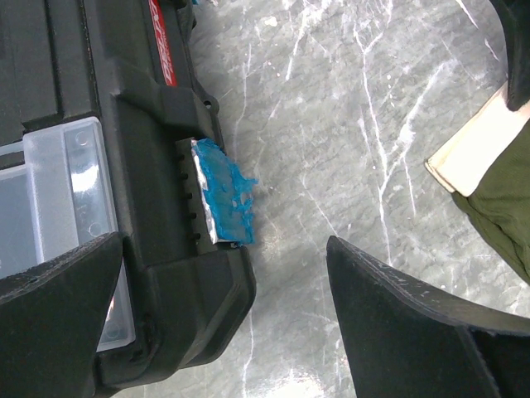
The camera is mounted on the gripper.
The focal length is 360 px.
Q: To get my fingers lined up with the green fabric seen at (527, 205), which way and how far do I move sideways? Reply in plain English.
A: 265 mm to the right.
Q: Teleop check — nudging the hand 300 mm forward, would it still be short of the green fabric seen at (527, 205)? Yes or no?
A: No
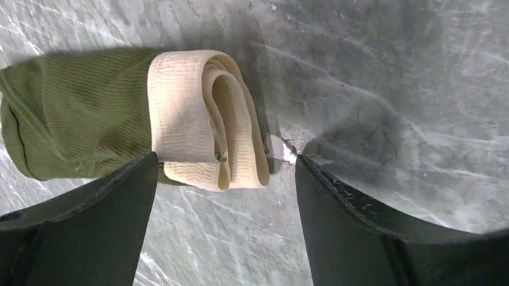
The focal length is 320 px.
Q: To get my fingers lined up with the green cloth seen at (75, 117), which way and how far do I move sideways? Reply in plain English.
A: 97 mm to the left.
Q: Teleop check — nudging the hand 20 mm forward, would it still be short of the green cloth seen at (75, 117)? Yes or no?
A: Yes
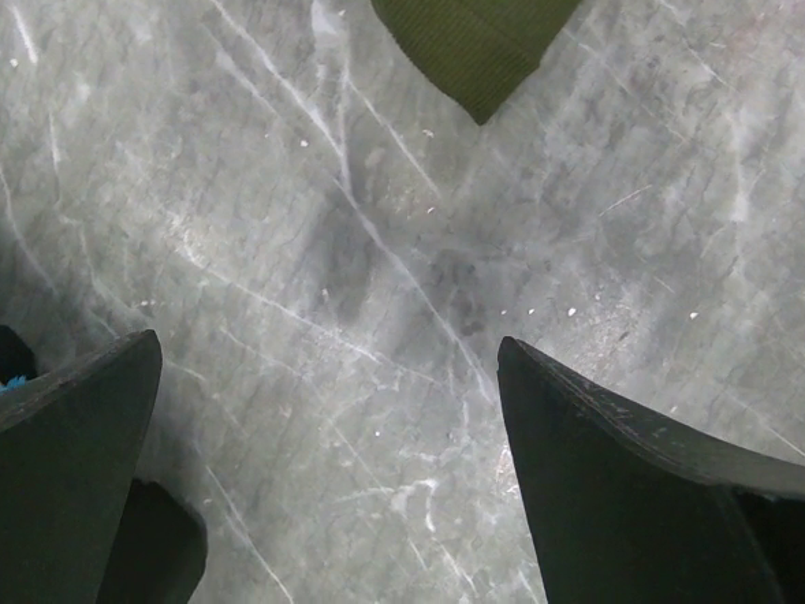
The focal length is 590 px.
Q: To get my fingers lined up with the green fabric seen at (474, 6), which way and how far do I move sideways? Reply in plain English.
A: 49 mm to the right.
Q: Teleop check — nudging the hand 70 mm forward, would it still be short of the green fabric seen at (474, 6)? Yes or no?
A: Yes
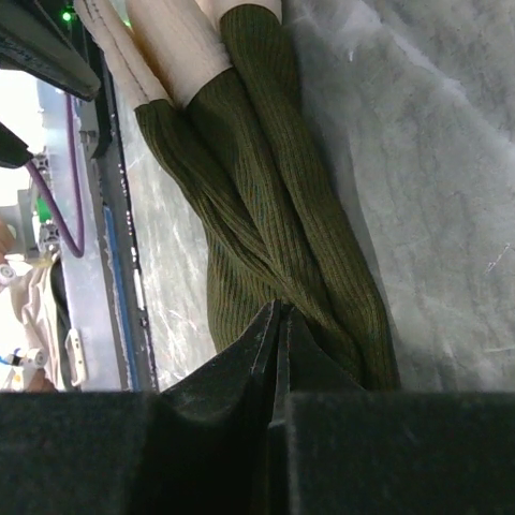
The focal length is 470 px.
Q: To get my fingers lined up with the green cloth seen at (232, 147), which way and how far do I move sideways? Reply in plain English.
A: 14 mm to the left.
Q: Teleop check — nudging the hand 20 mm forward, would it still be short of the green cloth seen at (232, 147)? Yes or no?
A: Yes
